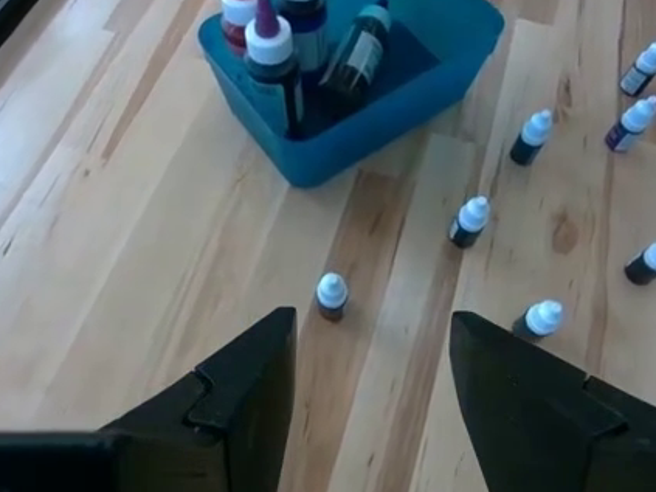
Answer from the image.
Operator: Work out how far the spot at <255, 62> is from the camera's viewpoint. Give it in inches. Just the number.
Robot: 12.2
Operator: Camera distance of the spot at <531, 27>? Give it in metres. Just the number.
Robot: 0.431
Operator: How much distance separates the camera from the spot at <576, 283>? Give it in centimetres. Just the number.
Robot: 33.1
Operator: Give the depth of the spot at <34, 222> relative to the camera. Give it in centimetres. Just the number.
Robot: 35.0
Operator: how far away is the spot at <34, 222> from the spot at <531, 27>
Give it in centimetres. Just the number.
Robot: 42.6
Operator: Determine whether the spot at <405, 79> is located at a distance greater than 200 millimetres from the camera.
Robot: Yep.
